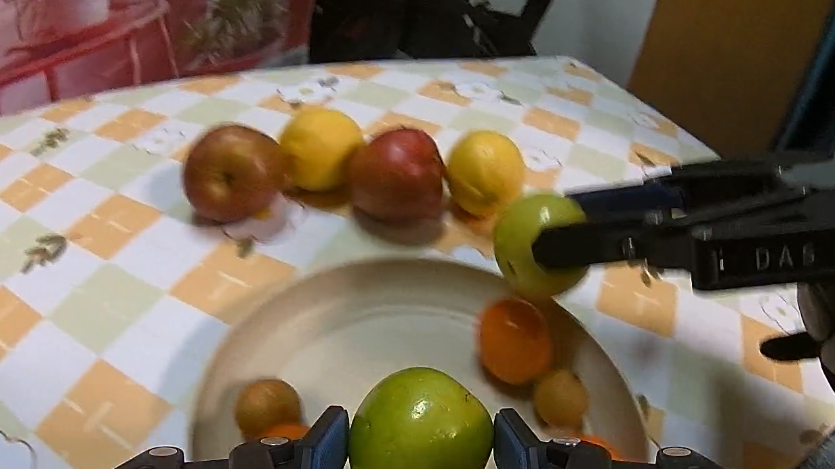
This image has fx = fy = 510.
(1) From where the camera stands, is the red apple seen at column 396, row 176 or the large green fruit seen at column 419, row 435 closer?
Solution: The large green fruit.
(2) Would you mind estimating how wide the red apple seen at column 396, row 176 is, in millimetres? A rough figure will do. Say it as you would aloud.
Solution: Fifty-eight millimetres.
(3) Which of the yellow lemon seen at column 320, row 139 or the exercise bike is the shorter distance from the camera?
Solution: The yellow lemon.
